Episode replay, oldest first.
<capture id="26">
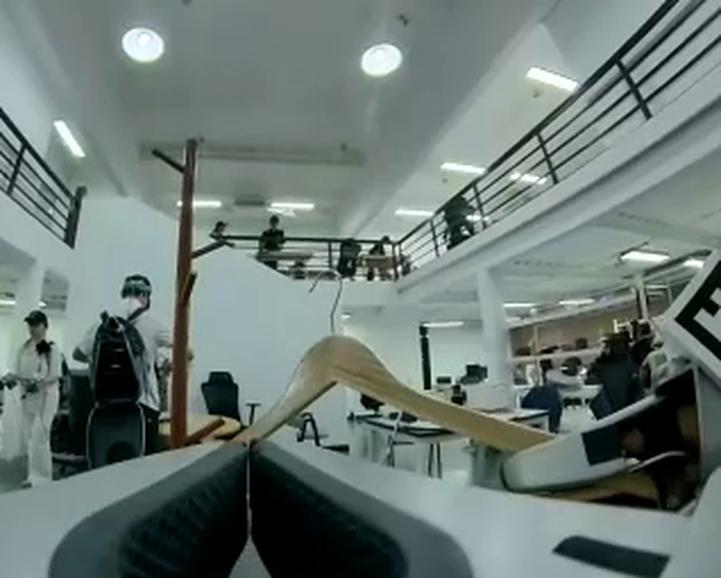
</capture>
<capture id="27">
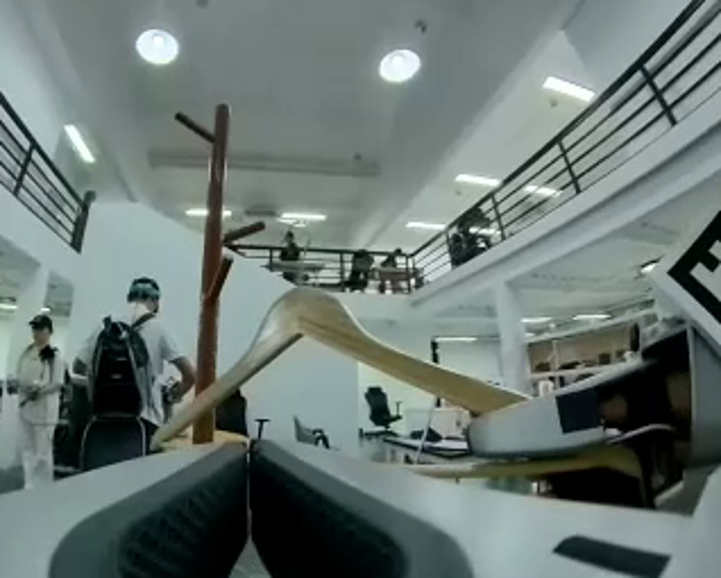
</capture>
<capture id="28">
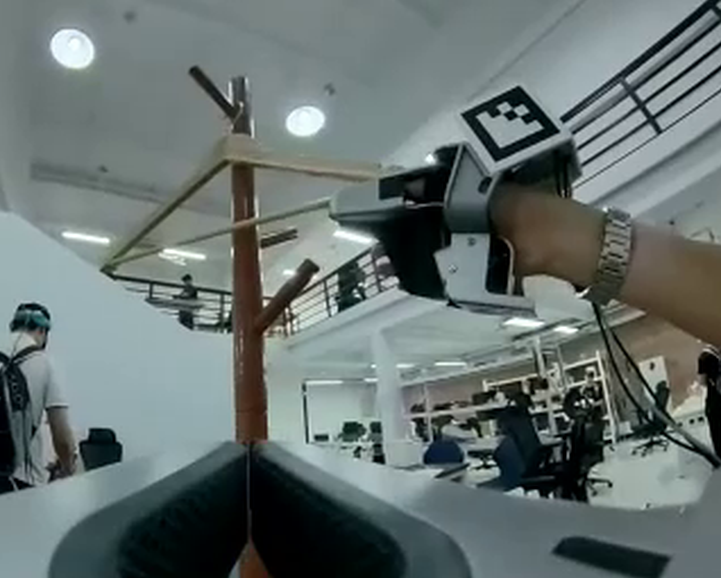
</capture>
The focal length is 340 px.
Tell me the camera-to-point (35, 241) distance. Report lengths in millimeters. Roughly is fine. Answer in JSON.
{"result_mm": 3100}
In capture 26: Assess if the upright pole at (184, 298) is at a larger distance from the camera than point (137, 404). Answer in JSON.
{"result": false}
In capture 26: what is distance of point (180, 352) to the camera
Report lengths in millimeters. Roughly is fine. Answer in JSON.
{"result_mm": 629}
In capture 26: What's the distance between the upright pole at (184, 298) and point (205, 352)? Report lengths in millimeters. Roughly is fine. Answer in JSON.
{"result_mm": 4279}
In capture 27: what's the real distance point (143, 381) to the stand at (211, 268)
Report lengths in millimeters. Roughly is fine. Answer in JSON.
{"result_mm": 1384}
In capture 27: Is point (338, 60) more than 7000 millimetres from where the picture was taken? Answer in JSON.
{"result": false}
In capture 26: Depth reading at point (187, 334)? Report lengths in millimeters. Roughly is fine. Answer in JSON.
{"result_mm": 648}
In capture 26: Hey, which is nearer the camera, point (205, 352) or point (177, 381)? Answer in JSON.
{"result": "point (177, 381)"}
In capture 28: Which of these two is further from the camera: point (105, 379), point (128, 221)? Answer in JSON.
{"result": "point (128, 221)"}
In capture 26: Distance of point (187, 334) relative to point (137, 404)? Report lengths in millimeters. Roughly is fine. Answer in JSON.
{"result_mm": 1331}
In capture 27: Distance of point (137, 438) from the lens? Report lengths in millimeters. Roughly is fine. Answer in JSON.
{"result_mm": 1366}
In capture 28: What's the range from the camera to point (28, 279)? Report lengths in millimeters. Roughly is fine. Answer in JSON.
{"result_mm": 2905}
